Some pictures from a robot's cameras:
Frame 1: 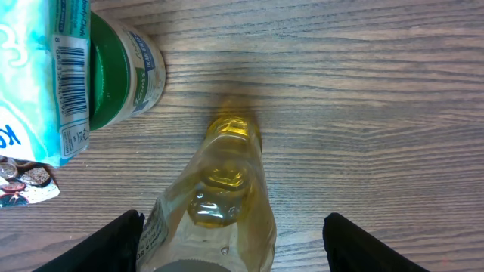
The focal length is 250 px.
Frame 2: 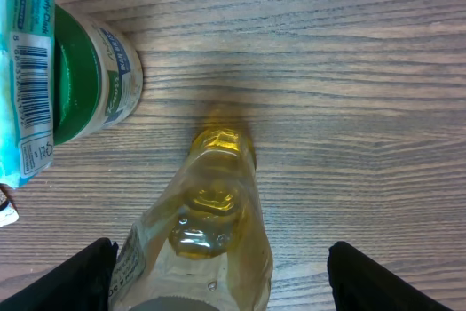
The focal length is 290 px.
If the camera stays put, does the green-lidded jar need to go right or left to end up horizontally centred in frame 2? Right
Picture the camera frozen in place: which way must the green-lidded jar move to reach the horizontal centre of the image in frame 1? Right
